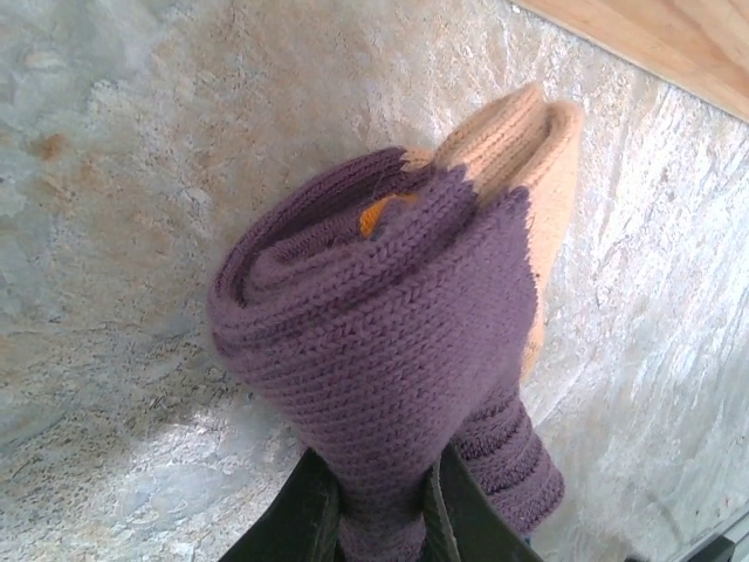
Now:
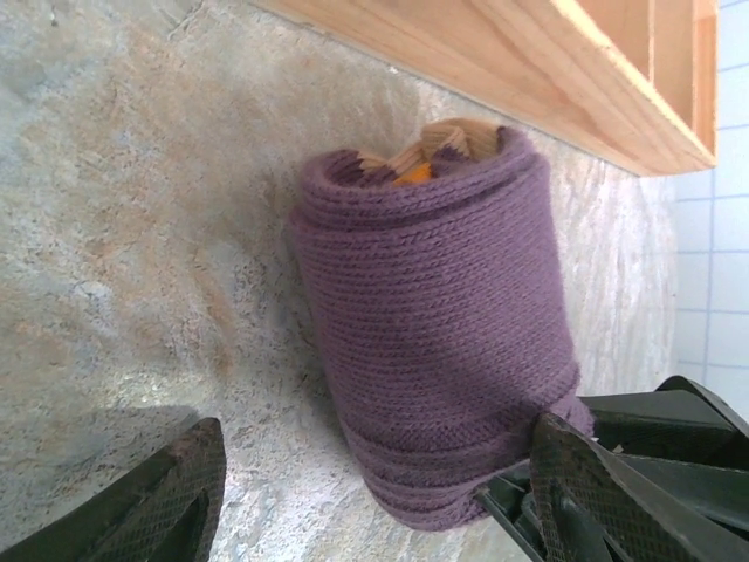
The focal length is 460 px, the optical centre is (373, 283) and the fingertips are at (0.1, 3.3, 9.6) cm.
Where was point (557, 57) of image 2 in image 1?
[714, 4]
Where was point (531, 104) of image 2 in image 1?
[676, 59]
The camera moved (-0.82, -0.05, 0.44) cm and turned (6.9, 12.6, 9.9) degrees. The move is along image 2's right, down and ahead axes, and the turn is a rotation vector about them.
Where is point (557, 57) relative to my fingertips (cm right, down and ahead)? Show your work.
Match in image 1: (714, 4)
Lens distortion: small
With the camera's turn undone = (714, 4) rotated by (-6.9, -12.6, -9.9) degrees = (525, 63)
Parallax in x = 525 - 557 = -32 px
Pixels from centre = 525 - 373 = 152 px
Depth = (focal length * move right - pixels from centre * move ahead) / parallax = (460 * (-0.82) - 152 * 0.44) / (-32) = (-377.2 - 66.88) / (-32) = -444.08 / (-32) = 13.9 cm
Right of the camera = (x - centre x) * depth / focal length = (557 - 373) * 13.9 / 460 = 5.6 cm
Down from the camera = (y - centre y) * depth / focal length = (57 - 283) * 13.9 / 460 = -6.8 cm
Offset = (right, down, depth) - fingertips = (5.6, -6.8, 13.9) - (0.1, 3.3, 9.6) = (5.5, -10.1, 4.3) cm
Between the fingers? no
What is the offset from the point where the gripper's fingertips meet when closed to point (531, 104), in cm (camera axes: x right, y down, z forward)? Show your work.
Match in image 1: (676, 59)
Lens distortion: small
With the camera's turn undone = (676, 59) rotated by (-6.9, -12.6, -9.9) degrees = (506, 109)
Parallax in x = 506 - 531 = -25 px
Pixels from centre = 506 - 373 = 133 px
Depth = (focal length * move right - pixels from centre * move ahead) / parallax = (460 * (-0.82) - 133 * 0.44) / (-25) = (-377.2 - 58.52) / (-25) = -435.72 / (-25) = 17.4 cm
Right of the camera = (x - centre x) * depth / focal length = (531 - 373) * 17.4 / 460 = 6.0 cm
Down from the camera = (y - centre y) * depth / focal length = (104 - 283) * 17.4 / 460 = -6.8 cm
Offset = (right, down, depth) - fingertips = (6.0, -6.8, 17.4) - (0.1, 3.3, 9.6) = (5.9, -10.1, 7.8) cm
Between the fingers? no
